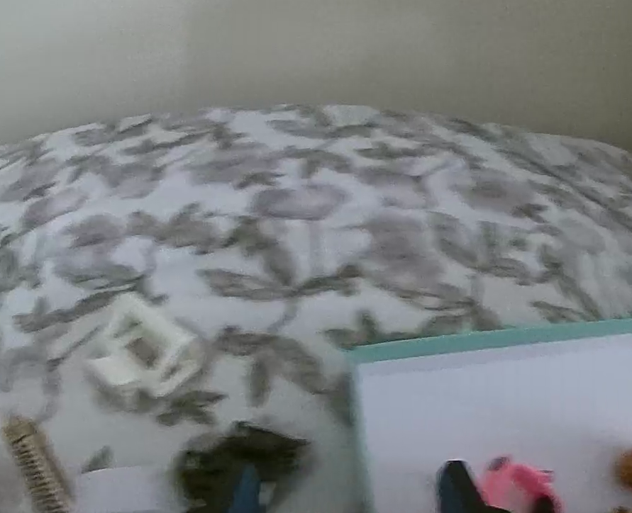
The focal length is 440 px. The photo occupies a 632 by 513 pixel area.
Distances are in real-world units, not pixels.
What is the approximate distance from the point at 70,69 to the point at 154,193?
0.241m

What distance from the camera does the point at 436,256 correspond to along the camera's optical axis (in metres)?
0.279

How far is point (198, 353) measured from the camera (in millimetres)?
228

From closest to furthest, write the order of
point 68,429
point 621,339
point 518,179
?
point 68,429, point 621,339, point 518,179

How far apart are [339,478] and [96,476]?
0.361 ft

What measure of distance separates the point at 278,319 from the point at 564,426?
0.565ft

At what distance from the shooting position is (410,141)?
379 mm

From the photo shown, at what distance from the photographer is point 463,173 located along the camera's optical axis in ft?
1.149

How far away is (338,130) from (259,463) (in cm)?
30.3

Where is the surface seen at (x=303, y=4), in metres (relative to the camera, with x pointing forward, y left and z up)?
(0.388, 0.016, 0.258)

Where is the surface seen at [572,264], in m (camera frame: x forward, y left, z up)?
(0.284, -0.188, 0.003)

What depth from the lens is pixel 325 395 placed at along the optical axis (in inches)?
8.40

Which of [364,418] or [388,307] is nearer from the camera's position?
[364,418]

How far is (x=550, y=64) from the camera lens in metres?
0.415

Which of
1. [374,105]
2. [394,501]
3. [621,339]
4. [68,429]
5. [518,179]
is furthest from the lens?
[374,105]

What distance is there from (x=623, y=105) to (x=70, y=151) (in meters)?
0.626

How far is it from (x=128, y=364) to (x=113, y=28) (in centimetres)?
37.4

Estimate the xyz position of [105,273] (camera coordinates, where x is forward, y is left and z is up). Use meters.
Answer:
(0.268, 0.140, -0.005)

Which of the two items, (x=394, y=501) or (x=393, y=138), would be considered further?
(x=393, y=138)

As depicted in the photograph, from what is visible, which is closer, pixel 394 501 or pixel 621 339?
pixel 394 501

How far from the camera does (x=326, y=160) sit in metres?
0.352

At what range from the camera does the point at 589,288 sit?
271 mm

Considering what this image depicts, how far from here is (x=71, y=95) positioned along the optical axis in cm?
42.6
